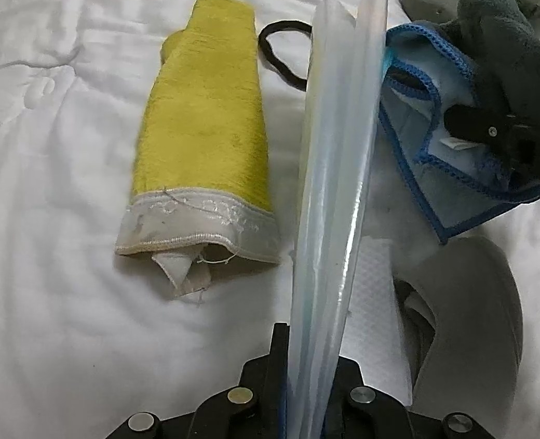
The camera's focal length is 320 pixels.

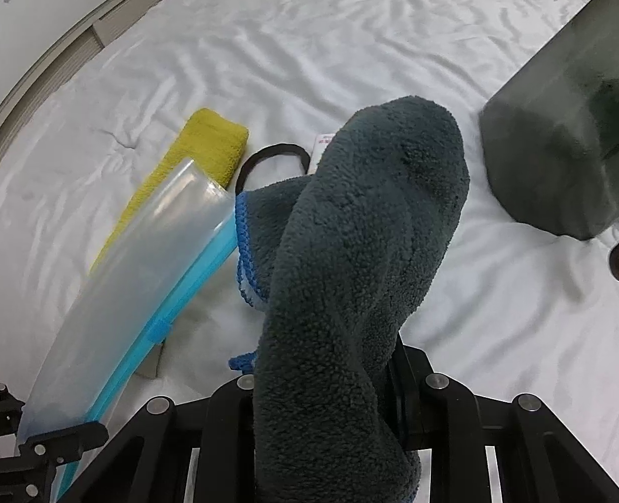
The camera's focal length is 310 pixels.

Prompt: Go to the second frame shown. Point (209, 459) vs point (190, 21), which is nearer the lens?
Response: point (209, 459)

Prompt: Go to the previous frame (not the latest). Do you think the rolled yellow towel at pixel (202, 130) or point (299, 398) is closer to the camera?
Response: point (299, 398)

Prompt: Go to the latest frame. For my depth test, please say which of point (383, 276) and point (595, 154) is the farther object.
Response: point (595, 154)

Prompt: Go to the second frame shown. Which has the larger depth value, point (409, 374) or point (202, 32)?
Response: point (202, 32)

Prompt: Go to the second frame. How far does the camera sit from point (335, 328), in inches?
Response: 2.4

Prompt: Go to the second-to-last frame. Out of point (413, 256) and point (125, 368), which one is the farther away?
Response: point (413, 256)

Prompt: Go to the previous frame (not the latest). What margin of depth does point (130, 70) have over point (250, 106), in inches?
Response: 1.0

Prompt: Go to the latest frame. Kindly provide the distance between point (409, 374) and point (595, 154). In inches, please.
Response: 5.4

